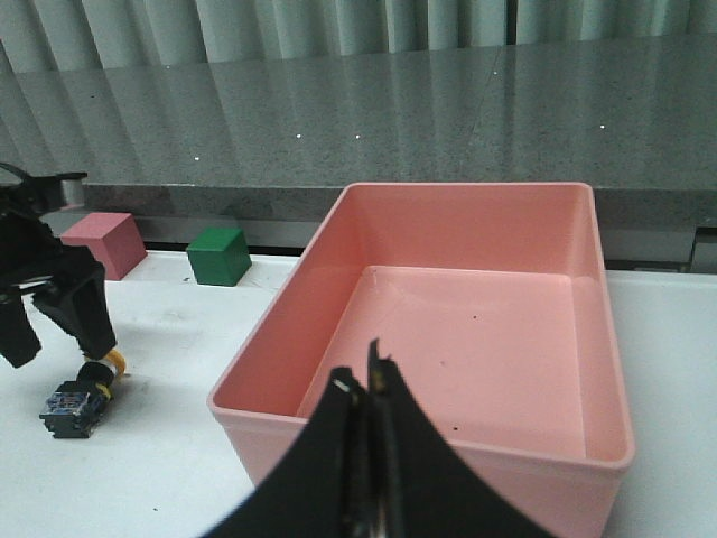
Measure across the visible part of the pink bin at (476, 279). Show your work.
True size ~ 24.2 cm
Edge pixels: (233, 360), (618, 360)
Size in pixels = 618 - 233 = 385 px
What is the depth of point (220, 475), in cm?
41.9
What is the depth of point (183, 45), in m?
1.27
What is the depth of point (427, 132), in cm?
70.5
